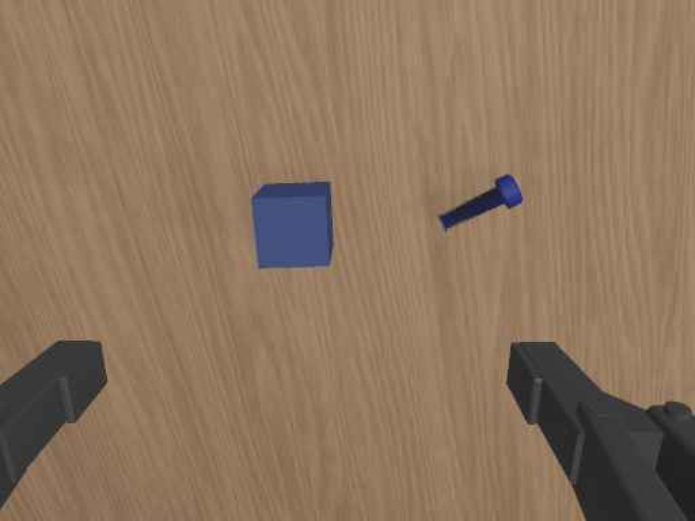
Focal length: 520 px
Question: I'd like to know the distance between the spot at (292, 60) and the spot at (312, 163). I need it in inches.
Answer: Approx. 1.5 inches

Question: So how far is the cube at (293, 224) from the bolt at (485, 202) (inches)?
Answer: Approx. 2.9 inches

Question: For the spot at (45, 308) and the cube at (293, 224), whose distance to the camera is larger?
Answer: The spot at (45, 308)

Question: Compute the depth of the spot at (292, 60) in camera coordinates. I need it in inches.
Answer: Approx. 7.4 inches

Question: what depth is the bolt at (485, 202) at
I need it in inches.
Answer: Approx. 7.7 inches

